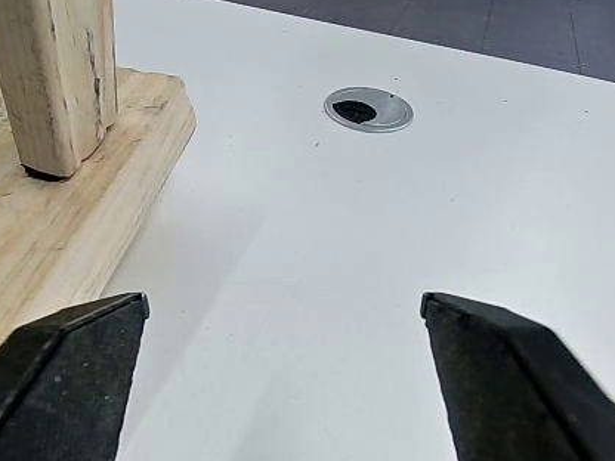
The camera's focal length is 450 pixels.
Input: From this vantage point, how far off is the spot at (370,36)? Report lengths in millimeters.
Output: 393
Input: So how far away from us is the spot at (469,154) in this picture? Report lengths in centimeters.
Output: 27.5
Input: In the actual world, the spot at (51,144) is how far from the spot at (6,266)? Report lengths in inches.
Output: 1.6
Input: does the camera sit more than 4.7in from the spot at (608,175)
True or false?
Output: true
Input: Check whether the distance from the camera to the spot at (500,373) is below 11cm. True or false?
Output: true
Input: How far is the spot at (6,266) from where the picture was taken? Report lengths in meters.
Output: 0.134
